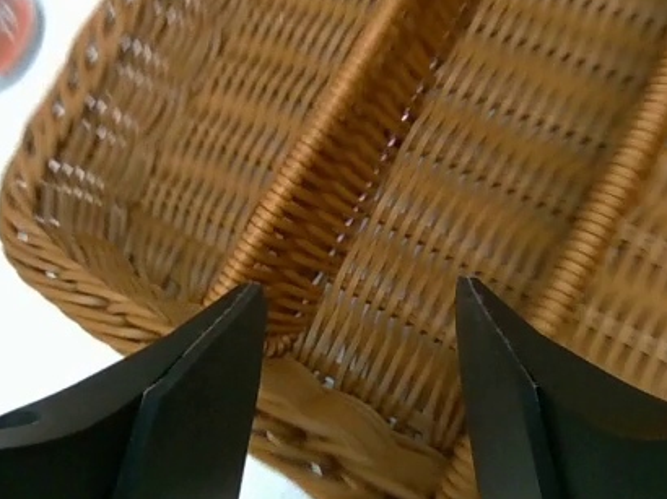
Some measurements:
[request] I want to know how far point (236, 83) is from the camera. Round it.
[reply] about 11 inches
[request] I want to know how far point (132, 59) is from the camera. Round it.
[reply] about 9 inches
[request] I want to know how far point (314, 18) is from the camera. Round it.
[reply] about 10 inches
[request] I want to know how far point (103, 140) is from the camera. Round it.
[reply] about 10 inches
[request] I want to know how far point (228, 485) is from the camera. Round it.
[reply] about 4 inches
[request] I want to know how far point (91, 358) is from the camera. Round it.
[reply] about 11 inches
